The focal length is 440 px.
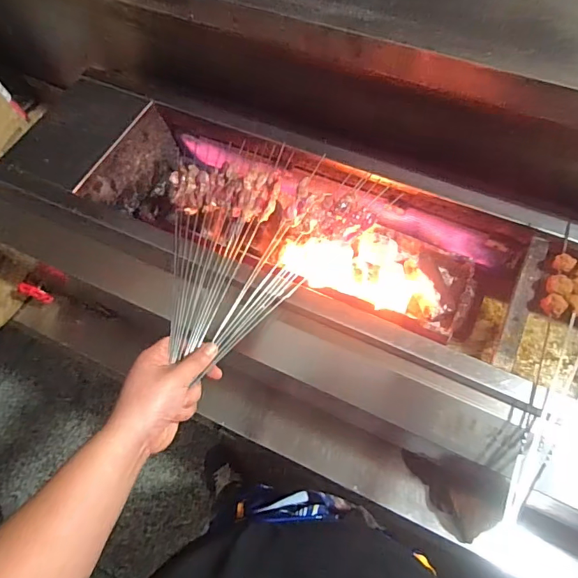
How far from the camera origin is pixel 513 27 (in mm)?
440

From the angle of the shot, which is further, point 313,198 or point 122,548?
point 122,548

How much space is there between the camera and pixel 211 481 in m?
1.362

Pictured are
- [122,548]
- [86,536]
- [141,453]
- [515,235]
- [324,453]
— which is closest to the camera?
[86,536]

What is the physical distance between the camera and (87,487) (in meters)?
0.404

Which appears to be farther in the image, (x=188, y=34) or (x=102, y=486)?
(x=188, y=34)

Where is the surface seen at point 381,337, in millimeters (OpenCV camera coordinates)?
(109, 57, 499)

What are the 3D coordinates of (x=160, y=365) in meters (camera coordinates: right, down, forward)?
(-0.132, 0.081, 0.467)

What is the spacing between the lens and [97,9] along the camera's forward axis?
2.466 ft

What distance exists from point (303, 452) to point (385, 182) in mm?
413

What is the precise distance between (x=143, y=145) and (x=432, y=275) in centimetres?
48.8

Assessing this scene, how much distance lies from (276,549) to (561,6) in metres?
0.604

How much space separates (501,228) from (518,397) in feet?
0.784

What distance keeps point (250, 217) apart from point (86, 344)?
45.8 cm

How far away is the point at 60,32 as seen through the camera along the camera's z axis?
3.351ft

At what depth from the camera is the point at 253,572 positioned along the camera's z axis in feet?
1.153

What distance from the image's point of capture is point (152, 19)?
644 millimetres

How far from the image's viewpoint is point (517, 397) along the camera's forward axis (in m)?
0.442

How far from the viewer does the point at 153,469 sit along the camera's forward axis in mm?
1409

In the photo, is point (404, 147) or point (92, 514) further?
point (404, 147)

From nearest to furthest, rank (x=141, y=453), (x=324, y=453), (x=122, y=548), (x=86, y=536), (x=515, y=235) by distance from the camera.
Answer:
(x=86, y=536) < (x=141, y=453) < (x=515, y=235) < (x=324, y=453) < (x=122, y=548)

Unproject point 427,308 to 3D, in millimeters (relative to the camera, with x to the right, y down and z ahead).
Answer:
(191, 27, 583)

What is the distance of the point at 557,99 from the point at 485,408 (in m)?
0.328
